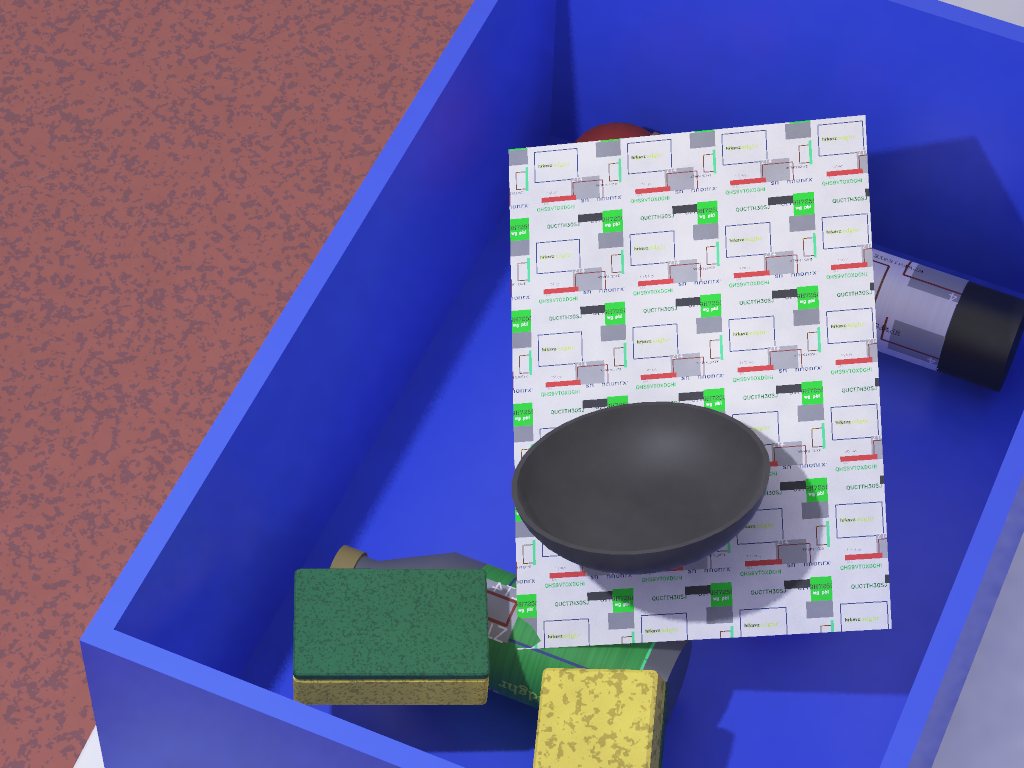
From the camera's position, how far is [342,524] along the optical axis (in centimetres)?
170.6

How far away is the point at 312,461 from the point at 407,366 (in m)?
0.145

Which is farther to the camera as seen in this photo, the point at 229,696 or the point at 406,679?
the point at 406,679

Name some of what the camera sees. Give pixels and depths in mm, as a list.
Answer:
- sponge (390,637): 1539 mm
- bowl (641,486): 1585 mm

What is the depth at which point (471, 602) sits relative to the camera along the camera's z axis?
155.6 centimetres

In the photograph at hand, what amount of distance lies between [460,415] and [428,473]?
48 millimetres

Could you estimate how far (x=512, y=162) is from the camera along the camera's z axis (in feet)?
5.440

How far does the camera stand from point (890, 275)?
1753 mm

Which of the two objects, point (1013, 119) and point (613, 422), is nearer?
point (613, 422)

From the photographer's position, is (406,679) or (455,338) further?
(455,338)

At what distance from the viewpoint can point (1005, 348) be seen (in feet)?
5.680

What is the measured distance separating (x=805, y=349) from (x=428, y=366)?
0.950 feet

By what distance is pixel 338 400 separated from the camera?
64.56 inches

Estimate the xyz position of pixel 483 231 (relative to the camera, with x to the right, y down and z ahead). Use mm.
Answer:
(-18, -98, 1819)

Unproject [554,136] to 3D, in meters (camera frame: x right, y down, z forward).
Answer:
(0.029, -0.167, 1.898)

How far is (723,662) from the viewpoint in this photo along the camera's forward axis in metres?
1.653

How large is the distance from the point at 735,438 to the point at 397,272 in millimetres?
236

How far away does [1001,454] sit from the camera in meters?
1.747
